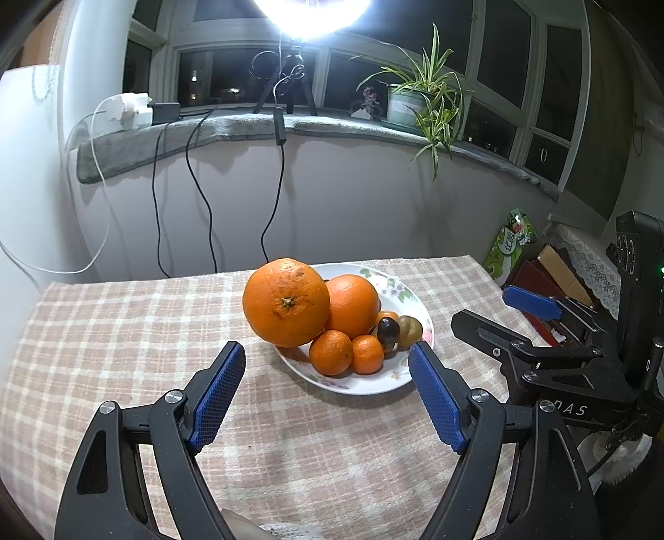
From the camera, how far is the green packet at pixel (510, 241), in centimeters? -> ~67.6 cm
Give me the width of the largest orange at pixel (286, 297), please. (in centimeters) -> ~6.9 cm
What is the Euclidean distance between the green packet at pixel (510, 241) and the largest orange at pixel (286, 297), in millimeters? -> ~809 mm
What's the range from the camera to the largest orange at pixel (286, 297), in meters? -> ~0.189 m
